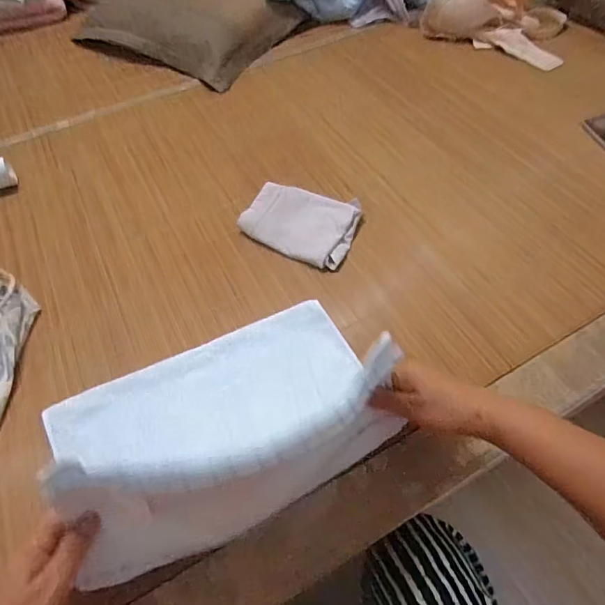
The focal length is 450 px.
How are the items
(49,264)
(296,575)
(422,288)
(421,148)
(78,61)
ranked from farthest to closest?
(78,61)
(421,148)
(49,264)
(422,288)
(296,575)

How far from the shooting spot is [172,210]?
0.737 metres

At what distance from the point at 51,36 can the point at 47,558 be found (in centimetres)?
130.7

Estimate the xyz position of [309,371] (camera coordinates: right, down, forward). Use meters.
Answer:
(0.009, 0.082, 0.531)

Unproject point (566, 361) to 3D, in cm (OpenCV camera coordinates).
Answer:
(30.6, 6.8, 52.3)

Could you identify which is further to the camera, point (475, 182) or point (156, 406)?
point (475, 182)

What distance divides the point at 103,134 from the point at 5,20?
2.170 feet

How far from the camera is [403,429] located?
470 millimetres

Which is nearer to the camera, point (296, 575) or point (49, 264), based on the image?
point (296, 575)

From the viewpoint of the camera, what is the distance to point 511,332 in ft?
1.845

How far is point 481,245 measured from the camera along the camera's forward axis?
2.123ft

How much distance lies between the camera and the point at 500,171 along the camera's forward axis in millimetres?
749

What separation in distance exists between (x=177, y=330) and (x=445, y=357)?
34.3 centimetres

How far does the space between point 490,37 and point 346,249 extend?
0.705m

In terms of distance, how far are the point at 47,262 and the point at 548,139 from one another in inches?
33.92

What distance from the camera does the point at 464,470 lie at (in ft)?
1.547

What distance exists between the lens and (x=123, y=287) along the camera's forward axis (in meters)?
0.642

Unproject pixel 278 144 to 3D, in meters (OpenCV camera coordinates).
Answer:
(-0.044, -0.288, 0.823)

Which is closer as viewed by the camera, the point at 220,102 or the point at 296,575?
the point at 296,575

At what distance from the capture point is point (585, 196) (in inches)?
27.22

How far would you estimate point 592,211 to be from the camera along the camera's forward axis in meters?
0.670

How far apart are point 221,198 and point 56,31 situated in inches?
35.05

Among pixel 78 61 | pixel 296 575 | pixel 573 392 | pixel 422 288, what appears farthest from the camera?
pixel 78 61
